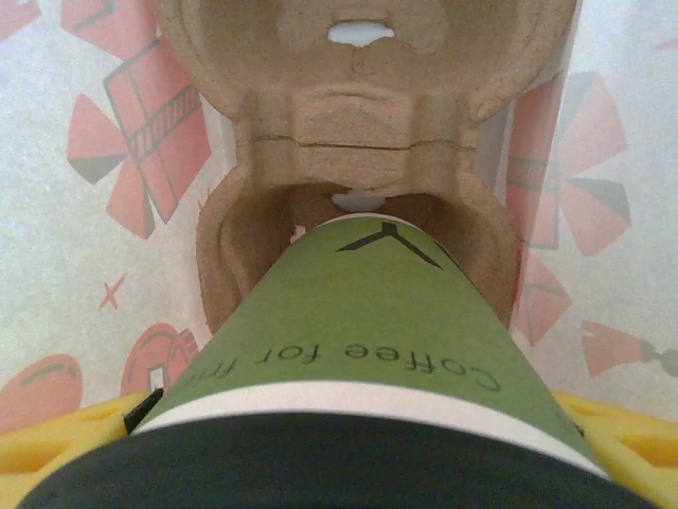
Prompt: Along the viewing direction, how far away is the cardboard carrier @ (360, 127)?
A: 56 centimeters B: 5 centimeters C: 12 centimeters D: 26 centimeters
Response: C

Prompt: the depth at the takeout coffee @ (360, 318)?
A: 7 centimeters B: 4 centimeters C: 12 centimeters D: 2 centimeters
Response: A

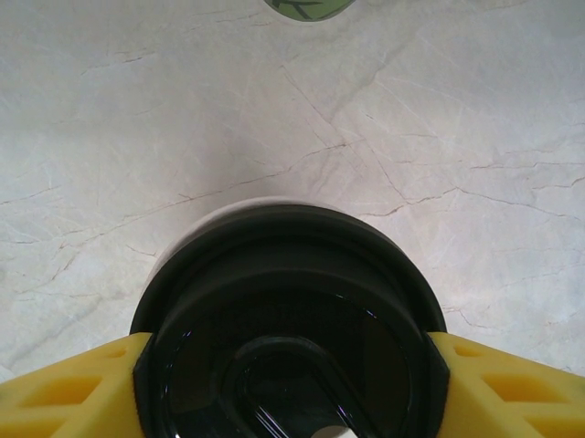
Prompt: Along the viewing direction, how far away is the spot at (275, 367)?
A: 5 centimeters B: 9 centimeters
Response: B

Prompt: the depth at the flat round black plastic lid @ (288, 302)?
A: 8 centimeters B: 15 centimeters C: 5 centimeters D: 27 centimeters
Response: A

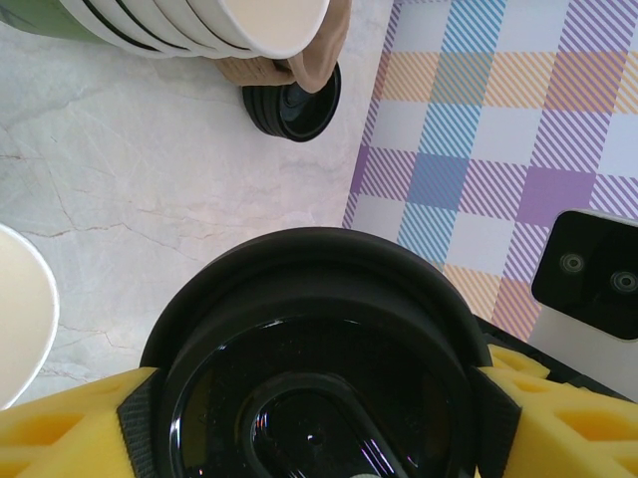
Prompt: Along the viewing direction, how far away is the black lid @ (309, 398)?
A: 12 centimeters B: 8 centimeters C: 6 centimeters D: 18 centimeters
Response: B

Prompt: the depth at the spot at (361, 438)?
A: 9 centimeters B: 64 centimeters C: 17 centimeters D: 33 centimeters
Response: A

